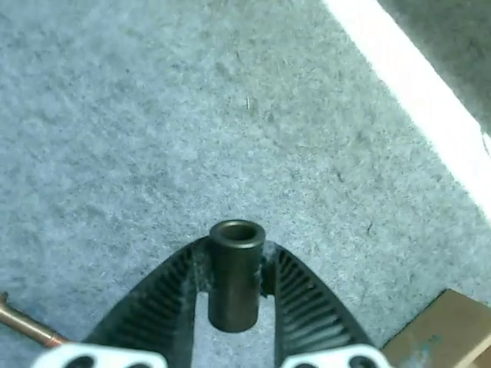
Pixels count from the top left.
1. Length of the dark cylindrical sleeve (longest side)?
About 3.9 cm
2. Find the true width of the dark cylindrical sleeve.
About 1.8 cm
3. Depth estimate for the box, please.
About 21.2 cm
